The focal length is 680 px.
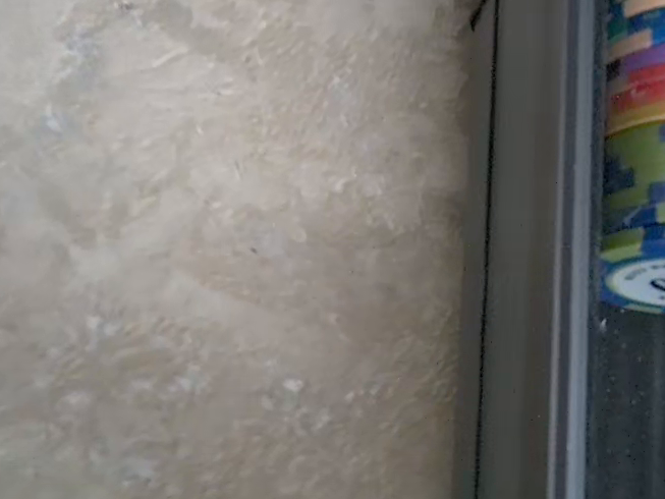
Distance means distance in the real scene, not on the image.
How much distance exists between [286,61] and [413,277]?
0.042 m

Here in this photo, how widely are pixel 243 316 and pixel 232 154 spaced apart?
0.026 metres

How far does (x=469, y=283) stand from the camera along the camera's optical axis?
0.119 meters

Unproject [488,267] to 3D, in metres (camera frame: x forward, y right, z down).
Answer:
(0.109, 0.025, 0.003)

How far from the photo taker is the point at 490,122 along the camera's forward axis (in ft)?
0.388

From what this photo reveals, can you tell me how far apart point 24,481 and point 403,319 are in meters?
0.059

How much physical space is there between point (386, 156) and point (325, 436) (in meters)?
0.048

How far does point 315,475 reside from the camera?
113mm

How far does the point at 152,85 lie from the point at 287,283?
0.123ft

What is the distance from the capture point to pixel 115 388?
0.380ft

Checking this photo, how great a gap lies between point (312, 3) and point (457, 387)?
7.1cm

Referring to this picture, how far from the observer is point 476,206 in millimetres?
121

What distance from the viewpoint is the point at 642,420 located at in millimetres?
117

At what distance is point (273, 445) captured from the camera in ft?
0.375

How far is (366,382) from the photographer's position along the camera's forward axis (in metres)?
0.118

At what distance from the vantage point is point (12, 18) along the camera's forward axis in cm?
13.1

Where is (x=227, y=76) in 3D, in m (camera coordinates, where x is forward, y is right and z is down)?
(0.132, -0.016, -0.027)

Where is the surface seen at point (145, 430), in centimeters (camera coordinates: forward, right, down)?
(11.4, -2.7, 2.7)
